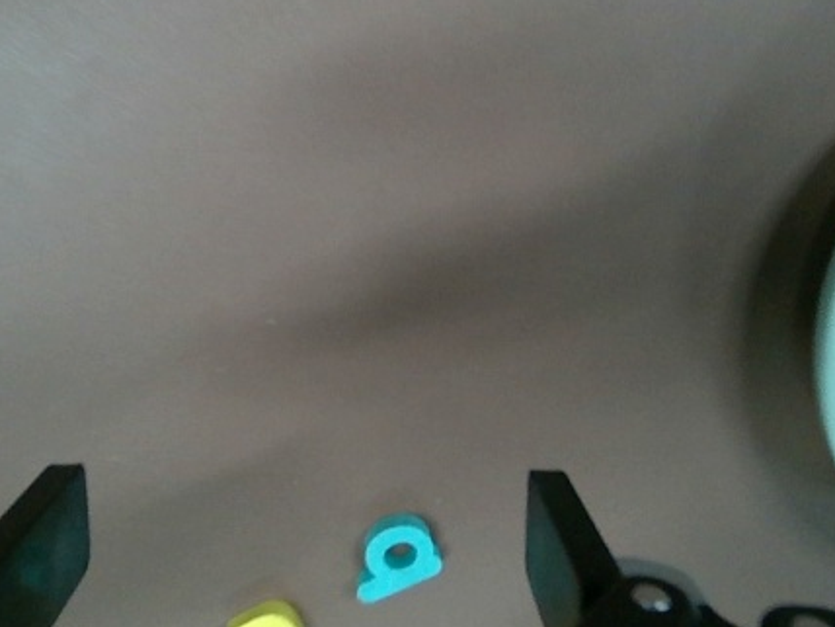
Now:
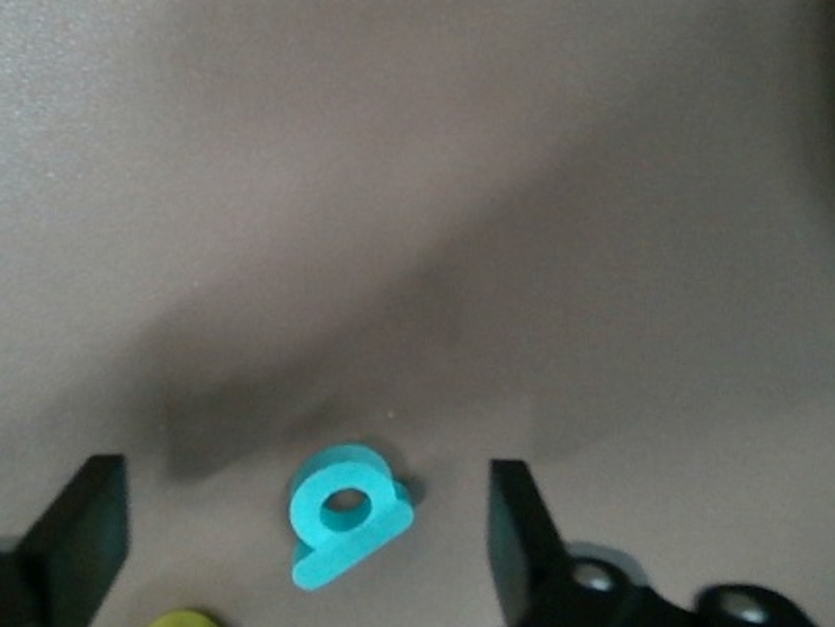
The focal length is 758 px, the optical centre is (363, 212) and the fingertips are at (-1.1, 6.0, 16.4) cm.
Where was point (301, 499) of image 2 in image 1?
[374, 545]
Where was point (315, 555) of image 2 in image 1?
[375, 581]
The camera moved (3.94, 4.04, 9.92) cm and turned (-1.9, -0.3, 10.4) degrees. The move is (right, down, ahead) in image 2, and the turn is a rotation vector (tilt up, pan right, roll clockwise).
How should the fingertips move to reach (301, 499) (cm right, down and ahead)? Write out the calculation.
In image 1: (374, 545)
Lens distortion: small
Corrected for the turn = (374, 545) rotated by (1.9, 0.3, -10.4) degrees = (435, 508)
Disparity in x = 435 - 301 = 134 px
Pixels from centre = 435 - 363 = 72 px
Depth = (focal length * move right - pixels from centre * move ahead) / disparity = (758 * 3.94 - 72 * 9.92) / 134 = (2986.52 - 714.24) / 134 = 2272.28 / 134 = 17.0 cm
Right of the camera = (x - centre x) * depth / focal length = (301 - 363) * 17.0 / 758 = -1.4 cm
Down from the camera = (y - centre y) * depth / focal length = (499 - 212) * 17.0 / 758 = 6.4 cm
From the fingertips = (right, down, depth) - fingertips = (-1.4, 6.4, 17.0) - (-1.1, 6.0, 16.4) = (-0.3, 0.4, 0.6) cm
Between the fingers? maybe
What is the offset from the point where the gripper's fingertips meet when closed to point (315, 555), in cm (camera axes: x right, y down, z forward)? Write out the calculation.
In image 1: (375, 581)
Lens distortion: small
Corrected for the turn = (375, 581) rotated by (1.9, 0.3, -10.4) degrees = (442, 542)
Disparity in x = 442 - 315 = 127 px
Pixels from centre = 442 - 363 = 79 px
Depth = (focal length * move right - pixels from centre * move ahead) / disparity = (758 * 3.94 - 79 * 9.92) / 127 = (2986.52 - 783.68) / 127 = 2202.84 / 127 = 17.3 cm
Right of the camera = (x - centre x) * depth / focal length = (315 - 363) * 17.3 / 758 = -1.1 cm
Down from the camera = (y - centre y) * depth / focal length = (555 - 212) * 17.3 / 758 = 7.8 cm
From the fingertips = (right, down, depth) - fingertips = (-1.1, 7.8, 17.3) - (-1.1, 6.0, 16.4) = (0.0, 1.8, 0.9) cm
Between the fingers? no
